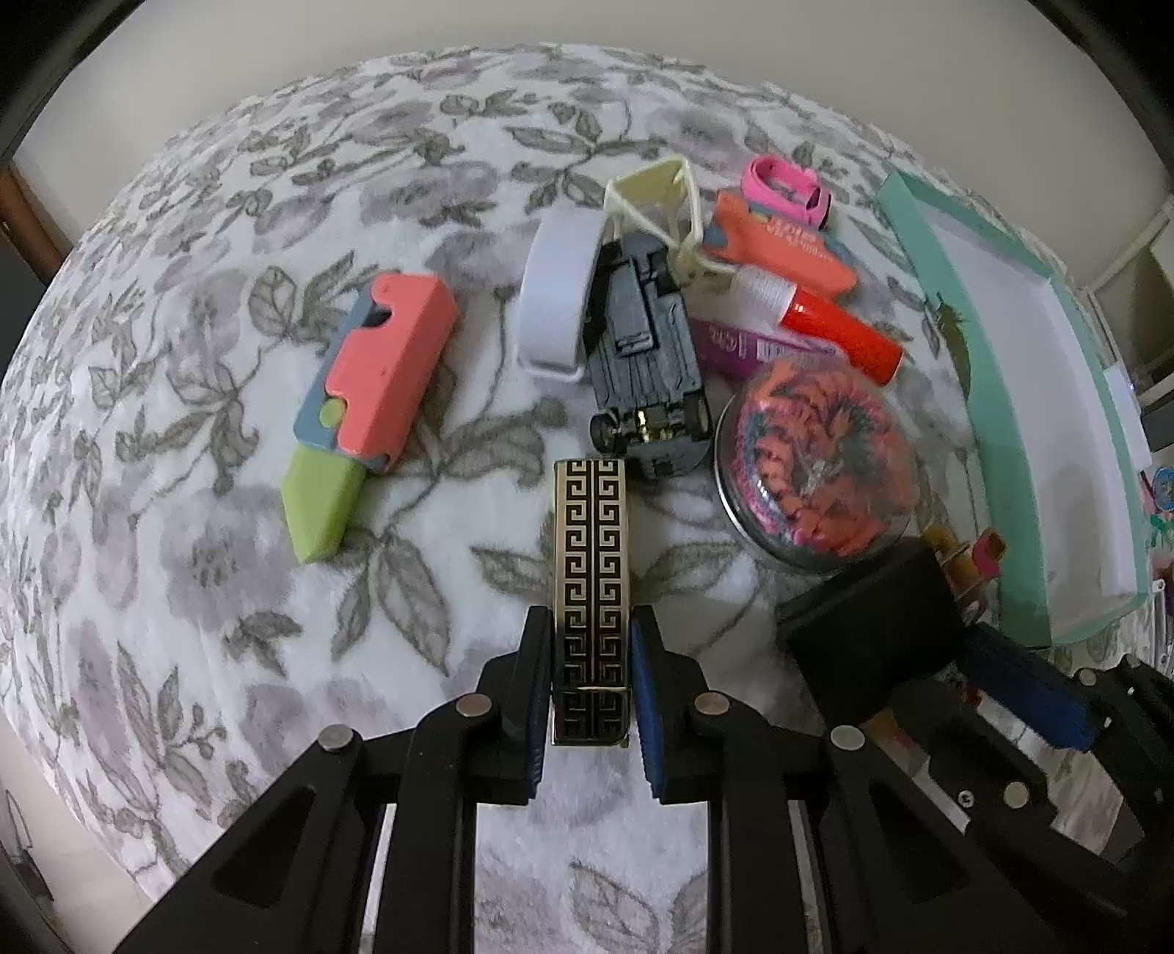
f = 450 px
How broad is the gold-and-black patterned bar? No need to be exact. 2 cm
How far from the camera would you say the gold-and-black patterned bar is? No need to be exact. 13 cm
